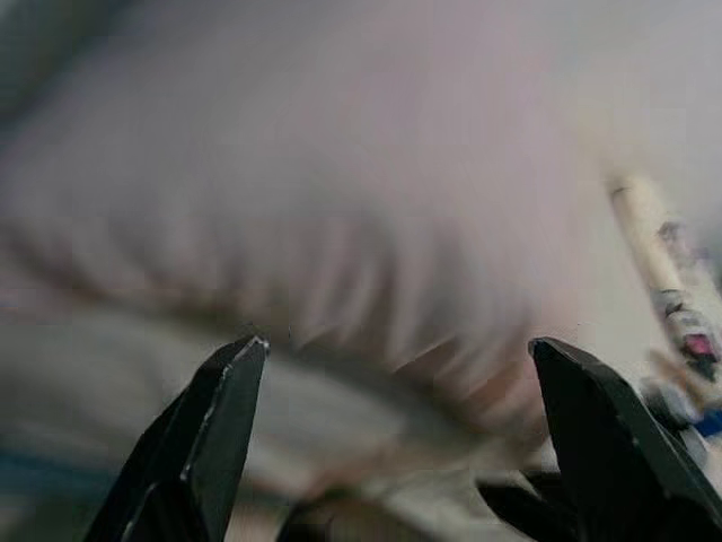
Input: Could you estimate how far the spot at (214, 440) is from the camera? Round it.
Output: The camera is 8 cm from the spot at (214, 440).
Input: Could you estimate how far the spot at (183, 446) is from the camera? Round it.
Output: The camera is 7 cm from the spot at (183, 446).
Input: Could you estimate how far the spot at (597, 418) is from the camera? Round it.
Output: The camera is 8 cm from the spot at (597, 418).
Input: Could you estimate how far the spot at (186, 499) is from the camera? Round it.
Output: The camera is 7 cm from the spot at (186, 499).
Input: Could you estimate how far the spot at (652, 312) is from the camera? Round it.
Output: The camera is 87 cm from the spot at (652, 312).
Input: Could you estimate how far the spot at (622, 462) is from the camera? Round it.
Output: The camera is 8 cm from the spot at (622, 462).
